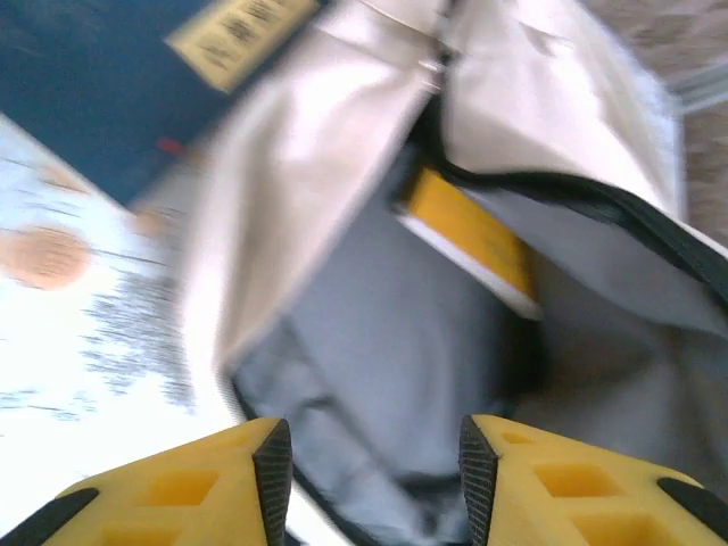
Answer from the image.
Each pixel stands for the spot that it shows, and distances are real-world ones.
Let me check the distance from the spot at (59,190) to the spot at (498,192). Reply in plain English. It comes to 18.7 cm.
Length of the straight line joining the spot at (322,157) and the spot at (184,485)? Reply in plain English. Roughly 14.3 cm in a straight line.
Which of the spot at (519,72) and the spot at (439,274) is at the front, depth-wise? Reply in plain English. Pretty sure it's the spot at (519,72).
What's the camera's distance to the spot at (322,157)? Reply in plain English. Looks like 18.7 cm.
